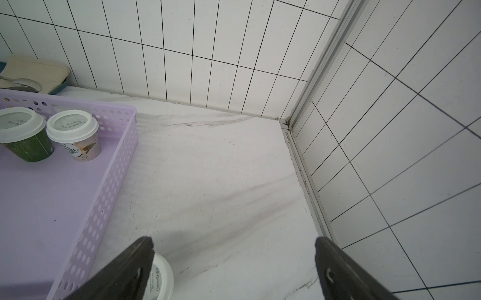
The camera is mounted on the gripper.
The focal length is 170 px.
If I push the lilac basket at 59,193 from its right side, will it move away from the centre or toward the centre of the photo?
a. toward the centre
b. away from the centre
b
Would an arrow drawn from the gripper pointing away from the yogurt cup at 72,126 aim to the right or left?
a. left
b. right
b
